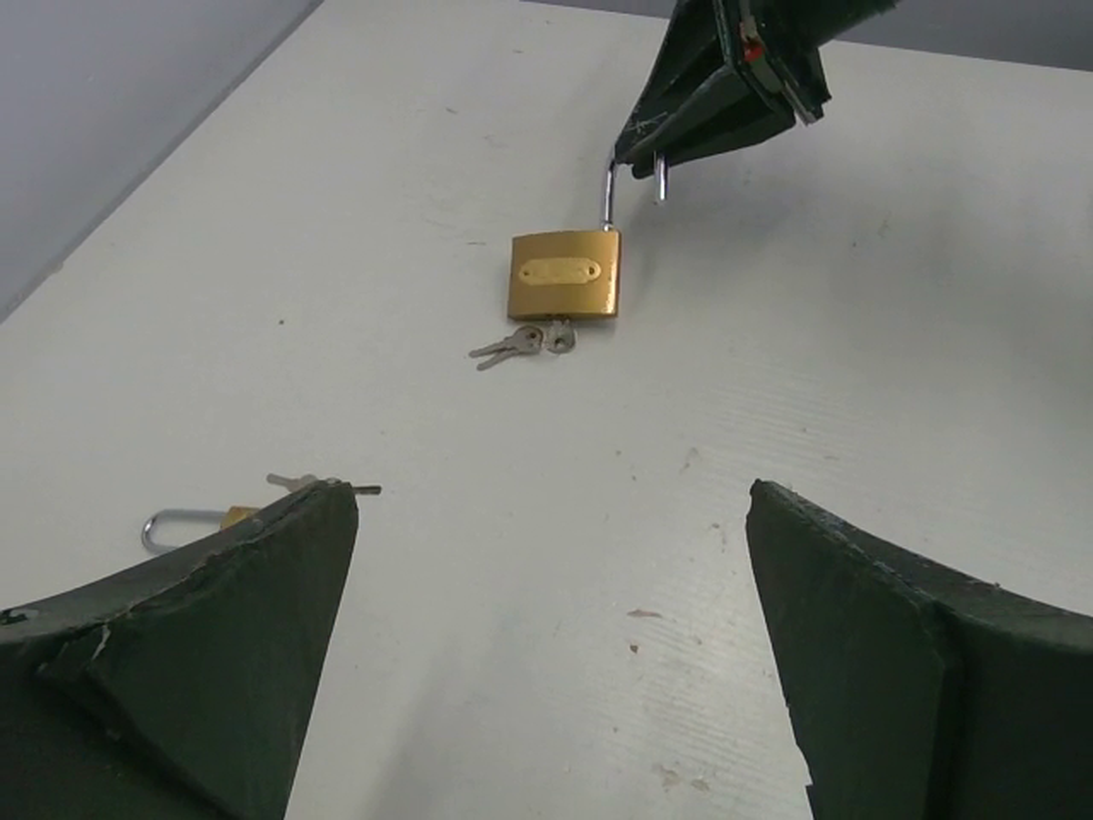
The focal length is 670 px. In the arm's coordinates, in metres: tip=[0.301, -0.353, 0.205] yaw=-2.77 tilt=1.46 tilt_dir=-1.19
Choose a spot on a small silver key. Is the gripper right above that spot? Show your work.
Small silver key: pixel (525, 342)
Spot straight below the gripper: (588, 680)
Error right in the image ~ -0.034 m
Error up in the image ~ 0.189 m
Image right, in the arm's axes = (cos(yaw), sin(yaw)) = (cos(-2.77), sin(-2.77)) = (-0.932, -0.363)
Image up, in the arm's axes = (-sin(yaw), cos(yaw)) = (0.363, -0.932)
Move = error right * image right + error up * image up = -0.034 * (-0.932, -0.363) + 0.189 * (0.363, -0.932) = (0.100, -0.164) m
Goal = tip + move = (0.301, -0.353) + (0.100, -0.164) = (0.401, -0.517) m
Length of the move = sqrt(0.100**2 + (-0.164)**2) = 0.192 m
Lined up (within 0.02 m)? 0.192 >= 0.02, so no
